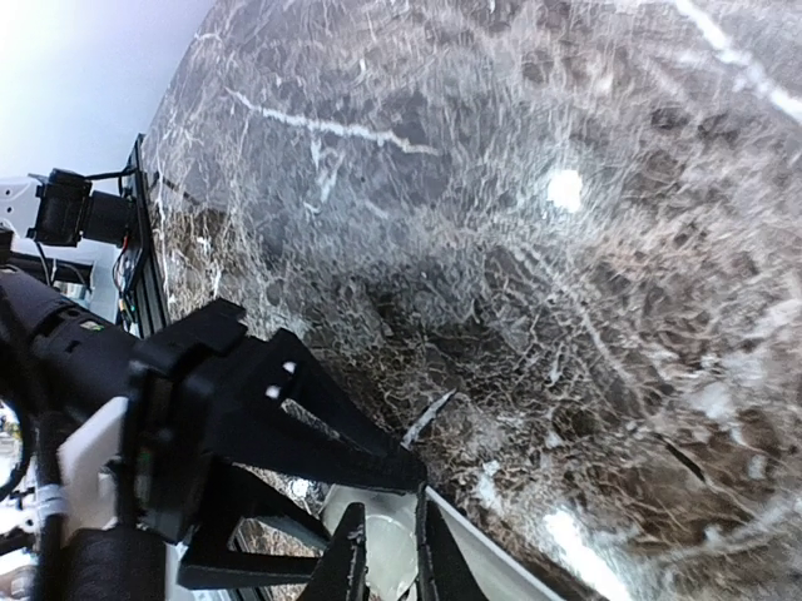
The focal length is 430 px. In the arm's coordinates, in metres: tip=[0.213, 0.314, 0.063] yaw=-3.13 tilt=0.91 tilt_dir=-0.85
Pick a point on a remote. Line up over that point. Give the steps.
Remote: at (514, 570)
Going straight down, the gripper lands at: (496, 477)
Error right in the image ≈ 0.010 m
Error up in the image ≈ -0.033 m
Image right, in the arm's axes = (cos(yaw), sin(yaw)) = (cos(-3.13), sin(-3.13)) = (-1.000, -0.012)
Image up, in the arm's axes = (-sin(yaw), cos(yaw)) = (0.012, -1.000)
Move = error right × image right + error up × image up = 0.010 × (-1.000, -0.012) + (-0.033) × (0.012, -1.000) = (-0.010, 0.033) m
Goal = tip + move = (0.213, 0.314) + (-0.010, 0.033) = (0.203, 0.347) m
Distance to move = √((-0.010)² + 0.033²) = 0.034 m
Lined up already (within 0.02 m)? 0.034 ≥ 0.02, so no
